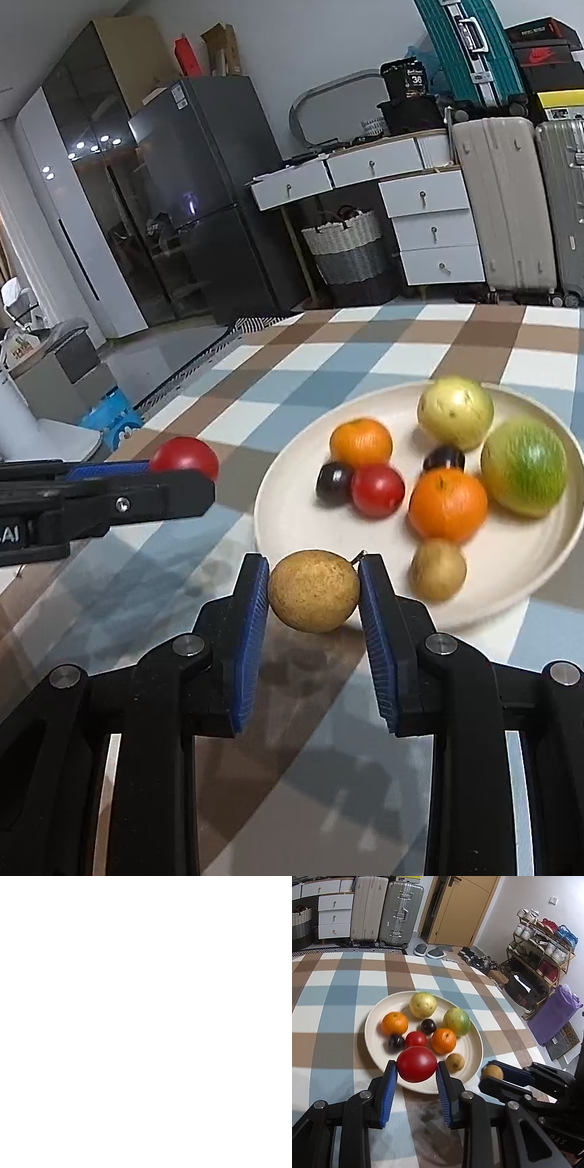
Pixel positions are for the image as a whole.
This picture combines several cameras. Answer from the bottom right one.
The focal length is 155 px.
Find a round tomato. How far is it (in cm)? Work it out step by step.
Location: (416, 1067)
Edge pixels: (396, 1066), (437, 1061)
Size in pixels = sqrt((437 - 396)^2 + (1066 - 1061)^2) = 41 px
Real size ≈ 3.2 cm
Distance = focal length * real size / size in pixels = 155 * 3.2 / 41 = 12.1 cm
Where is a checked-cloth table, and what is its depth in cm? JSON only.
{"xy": [319, 1018], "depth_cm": 23.9}
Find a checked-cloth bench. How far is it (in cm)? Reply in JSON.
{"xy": [302, 1028], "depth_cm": 21.5}
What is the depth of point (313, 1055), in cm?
19.3
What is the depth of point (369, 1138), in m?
0.146
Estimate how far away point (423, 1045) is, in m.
0.230
